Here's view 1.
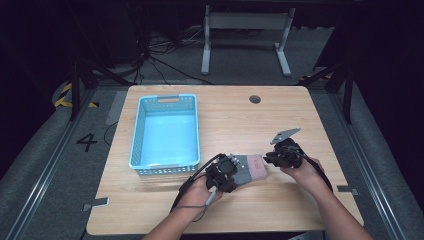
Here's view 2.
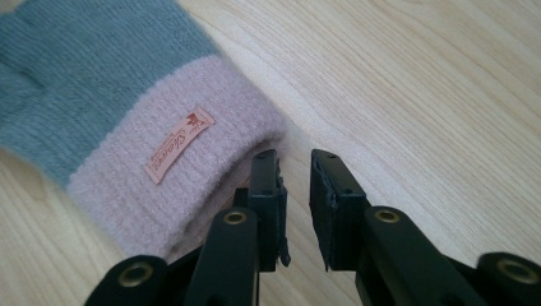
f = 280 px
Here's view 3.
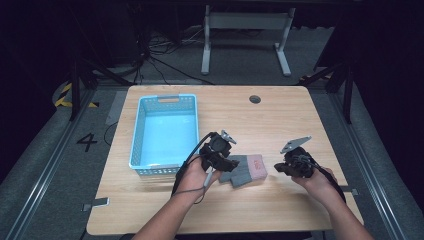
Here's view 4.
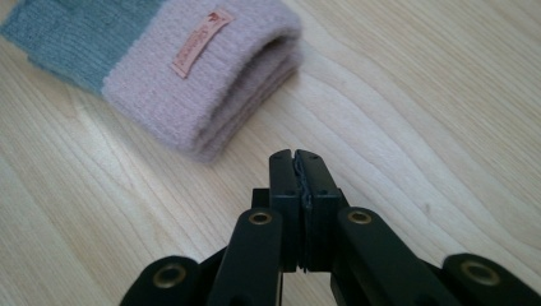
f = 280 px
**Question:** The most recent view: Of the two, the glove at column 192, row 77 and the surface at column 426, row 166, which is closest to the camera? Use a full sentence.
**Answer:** The nearer to the camera, of the glove at column 192, row 77 and the surface at column 426, row 166, is the glove at column 192, row 77.

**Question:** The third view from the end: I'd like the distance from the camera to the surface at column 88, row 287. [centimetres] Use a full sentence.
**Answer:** The z-distance from the camera to the surface at column 88, row 287 is 12 cm.

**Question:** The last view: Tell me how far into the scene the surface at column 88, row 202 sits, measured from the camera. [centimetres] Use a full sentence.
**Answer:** The depth of the surface at column 88, row 202 is 13 cm.

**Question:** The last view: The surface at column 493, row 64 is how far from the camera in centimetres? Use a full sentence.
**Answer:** Relative to the camera, the surface at column 493, row 64 sits at a depth of 15 cm.

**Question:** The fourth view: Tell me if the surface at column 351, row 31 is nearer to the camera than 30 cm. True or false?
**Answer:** True.

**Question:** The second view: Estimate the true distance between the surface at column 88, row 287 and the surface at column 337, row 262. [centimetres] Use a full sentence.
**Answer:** The distance of the surface at column 88, row 287 from the surface at column 337, row 262 is about 12 cm.

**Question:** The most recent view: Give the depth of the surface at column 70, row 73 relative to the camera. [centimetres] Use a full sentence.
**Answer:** The range from the camera to the surface at column 70, row 73 is 13 cm.

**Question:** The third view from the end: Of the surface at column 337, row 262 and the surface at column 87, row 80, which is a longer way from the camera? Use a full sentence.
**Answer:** Measured from the camera, the farther of the surface at column 337, row 262 and the surface at column 87, row 80 is the surface at column 87, row 80.

